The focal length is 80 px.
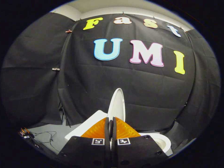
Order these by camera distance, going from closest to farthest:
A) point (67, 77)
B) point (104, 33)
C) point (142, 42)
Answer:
1. point (142, 42)
2. point (104, 33)
3. point (67, 77)

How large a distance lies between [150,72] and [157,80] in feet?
0.376

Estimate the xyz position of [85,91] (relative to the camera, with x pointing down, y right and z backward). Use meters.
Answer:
(0.102, -0.302, -0.817)

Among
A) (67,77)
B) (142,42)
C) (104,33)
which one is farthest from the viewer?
(67,77)

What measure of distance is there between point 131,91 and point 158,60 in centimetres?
43.9

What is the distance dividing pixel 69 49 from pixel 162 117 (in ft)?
4.902

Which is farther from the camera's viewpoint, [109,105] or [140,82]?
[109,105]

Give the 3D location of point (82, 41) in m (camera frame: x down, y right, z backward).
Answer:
(-0.615, -0.367, -0.770)

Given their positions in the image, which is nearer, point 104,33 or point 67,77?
point 104,33

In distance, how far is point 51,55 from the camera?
25.88 inches

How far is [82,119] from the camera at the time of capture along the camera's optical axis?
0.972 m

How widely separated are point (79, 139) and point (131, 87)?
0.662m

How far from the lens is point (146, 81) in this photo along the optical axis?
2.123 feet

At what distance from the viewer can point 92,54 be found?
751mm

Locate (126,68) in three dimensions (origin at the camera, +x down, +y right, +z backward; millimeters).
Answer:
(-162, 129, -683)

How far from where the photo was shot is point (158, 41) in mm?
592

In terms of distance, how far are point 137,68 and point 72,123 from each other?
49.12 inches

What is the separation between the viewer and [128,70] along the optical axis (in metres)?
0.680

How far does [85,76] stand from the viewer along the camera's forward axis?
0.778 meters

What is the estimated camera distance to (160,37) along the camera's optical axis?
1.909ft

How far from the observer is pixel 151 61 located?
2.054ft

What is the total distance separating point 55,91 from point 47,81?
20.3cm
